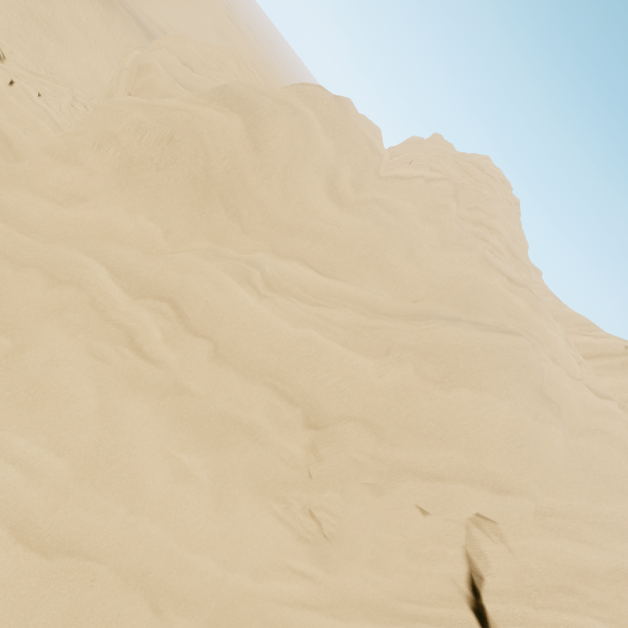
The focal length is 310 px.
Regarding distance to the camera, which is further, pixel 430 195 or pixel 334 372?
pixel 430 195

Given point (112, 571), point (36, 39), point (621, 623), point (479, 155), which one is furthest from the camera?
point (36, 39)

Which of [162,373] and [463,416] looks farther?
[463,416]

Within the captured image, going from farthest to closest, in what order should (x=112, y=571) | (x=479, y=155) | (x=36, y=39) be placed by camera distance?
(x=36, y=39) > (x=479, y=155) > (x=112, y=571)

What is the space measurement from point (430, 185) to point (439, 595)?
33.2 ft

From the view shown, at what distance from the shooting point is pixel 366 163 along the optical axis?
8273 mm

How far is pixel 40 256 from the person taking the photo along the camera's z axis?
245 inches

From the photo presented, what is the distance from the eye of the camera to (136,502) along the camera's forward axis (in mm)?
5691

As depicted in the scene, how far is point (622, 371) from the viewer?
1000 centimetres

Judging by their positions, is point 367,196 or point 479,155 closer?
point 367,196

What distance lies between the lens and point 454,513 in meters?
6.98

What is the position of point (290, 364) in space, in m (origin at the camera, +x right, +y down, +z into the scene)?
(-0.52, 1.14, 7.07)

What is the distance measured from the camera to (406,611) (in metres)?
7.35

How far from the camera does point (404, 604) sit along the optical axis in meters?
7.45

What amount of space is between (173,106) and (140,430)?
22.9 feet

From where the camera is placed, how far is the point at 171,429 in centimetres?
614

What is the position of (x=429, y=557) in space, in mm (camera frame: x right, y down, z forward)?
(2864, 6058, 7801)

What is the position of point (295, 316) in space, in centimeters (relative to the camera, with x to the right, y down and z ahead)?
(-42, 6, 730)

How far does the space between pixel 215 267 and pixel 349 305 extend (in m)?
3.32

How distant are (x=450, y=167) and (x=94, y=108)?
16049mm

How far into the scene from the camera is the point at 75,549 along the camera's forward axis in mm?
5223

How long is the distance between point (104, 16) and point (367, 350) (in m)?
60.9

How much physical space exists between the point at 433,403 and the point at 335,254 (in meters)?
4.41
